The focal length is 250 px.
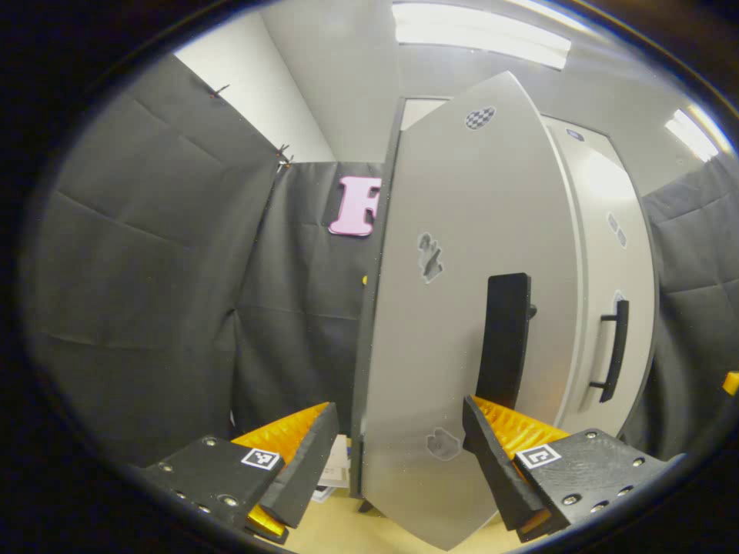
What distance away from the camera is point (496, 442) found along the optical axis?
2.79 inches

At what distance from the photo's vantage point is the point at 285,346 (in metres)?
0.77

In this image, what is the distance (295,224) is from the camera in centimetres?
82.8

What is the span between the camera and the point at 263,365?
76.3cm

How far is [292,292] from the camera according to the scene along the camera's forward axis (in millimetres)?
790

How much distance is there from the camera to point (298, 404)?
74.4 cm

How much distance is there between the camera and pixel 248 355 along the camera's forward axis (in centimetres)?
76.9

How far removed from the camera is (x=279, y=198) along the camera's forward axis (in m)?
0.85

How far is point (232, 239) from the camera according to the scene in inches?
30.58
